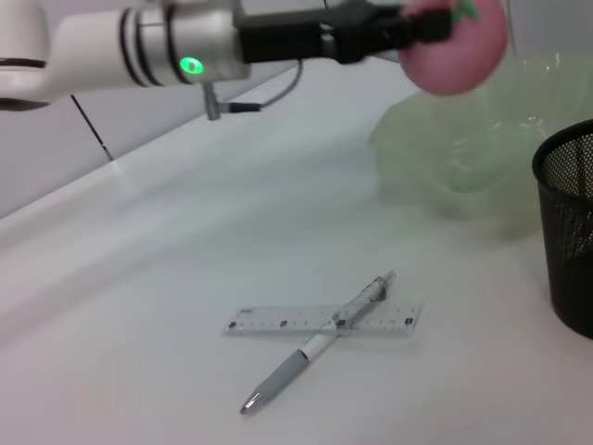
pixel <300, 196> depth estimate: 0.572 metres
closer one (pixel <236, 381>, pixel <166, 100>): pixel <236, 381>
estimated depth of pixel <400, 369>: 0.358 metres
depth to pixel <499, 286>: 0.387 metres
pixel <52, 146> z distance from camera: 0.775 metres
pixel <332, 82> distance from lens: 0.789 metres
